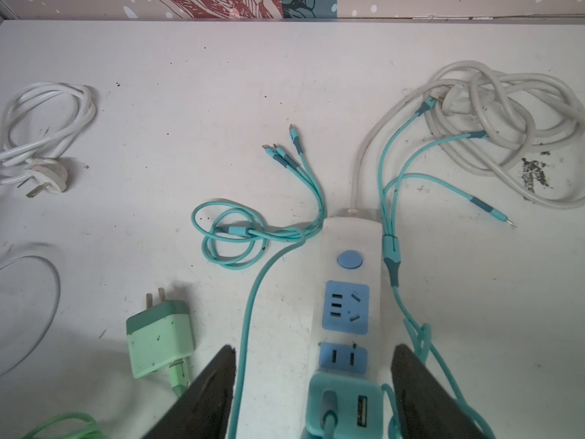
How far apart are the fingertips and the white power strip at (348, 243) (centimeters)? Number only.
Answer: 12
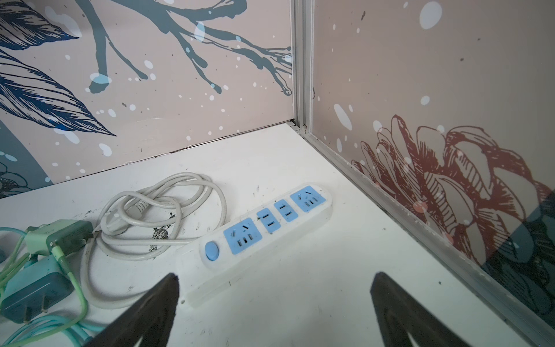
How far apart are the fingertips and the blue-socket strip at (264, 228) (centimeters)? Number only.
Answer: 12
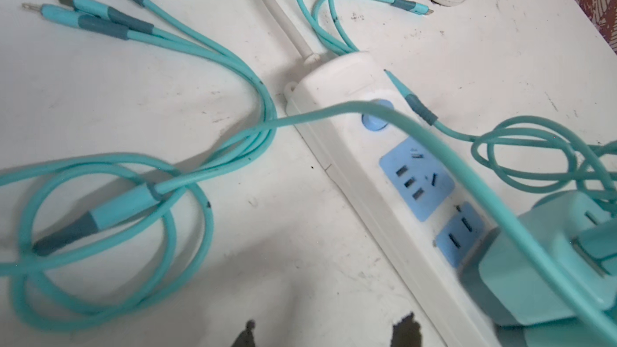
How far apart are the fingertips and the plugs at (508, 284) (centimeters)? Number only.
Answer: 7
